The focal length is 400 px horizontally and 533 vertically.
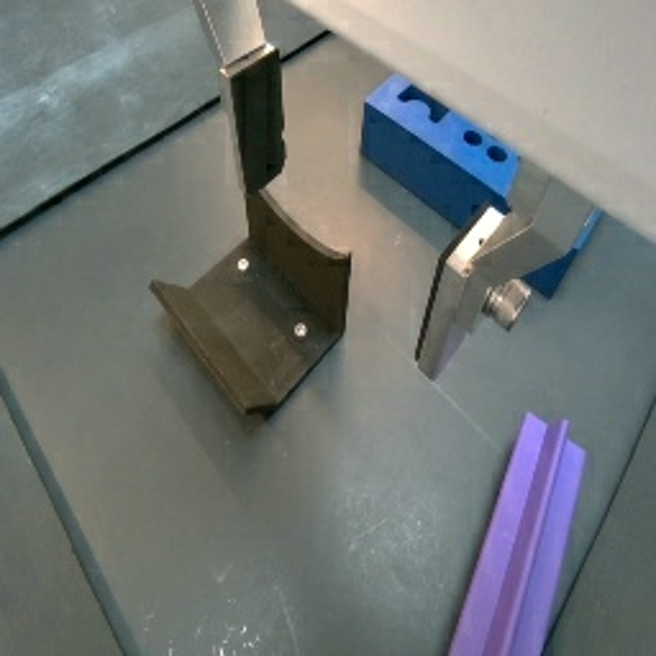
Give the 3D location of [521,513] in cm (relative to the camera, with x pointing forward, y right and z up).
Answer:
(25.3, 12.8, -8.9)

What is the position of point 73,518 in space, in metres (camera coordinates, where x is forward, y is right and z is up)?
(0.272, -0.170, -0.099)

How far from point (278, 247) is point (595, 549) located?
0.285m

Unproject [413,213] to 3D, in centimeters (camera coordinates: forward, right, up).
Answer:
(41.0, 9.6, 8.8)

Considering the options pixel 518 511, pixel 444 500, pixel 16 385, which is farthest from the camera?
pixel 16 385

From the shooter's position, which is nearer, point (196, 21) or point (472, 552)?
point (472, 552)

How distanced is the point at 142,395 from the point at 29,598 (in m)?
0.119

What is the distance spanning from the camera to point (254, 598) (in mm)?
254

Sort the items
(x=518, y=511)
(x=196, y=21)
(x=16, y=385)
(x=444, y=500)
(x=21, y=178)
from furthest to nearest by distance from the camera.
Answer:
(x=196, y=21) → (x=21, y=178) → (x=16, y=385) → (x=444, y=500) → (x=518, y=511)

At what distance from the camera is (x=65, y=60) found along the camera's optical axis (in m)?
0.404

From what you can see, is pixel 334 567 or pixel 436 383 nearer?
pixel 334 567

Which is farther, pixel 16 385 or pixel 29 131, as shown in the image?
pixel 29 131

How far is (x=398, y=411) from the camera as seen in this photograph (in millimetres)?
313

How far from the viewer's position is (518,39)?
2.45 inches

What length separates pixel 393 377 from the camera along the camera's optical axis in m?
0.326

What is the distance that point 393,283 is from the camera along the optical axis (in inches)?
14.53

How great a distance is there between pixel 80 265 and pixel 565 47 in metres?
0.407

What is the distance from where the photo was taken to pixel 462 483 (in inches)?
11.36

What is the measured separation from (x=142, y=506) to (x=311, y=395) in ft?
0.442

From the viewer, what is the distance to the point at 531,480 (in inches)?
10.33

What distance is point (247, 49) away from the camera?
146mm

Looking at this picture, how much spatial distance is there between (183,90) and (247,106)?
1.203 feet

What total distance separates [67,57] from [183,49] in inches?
4.68
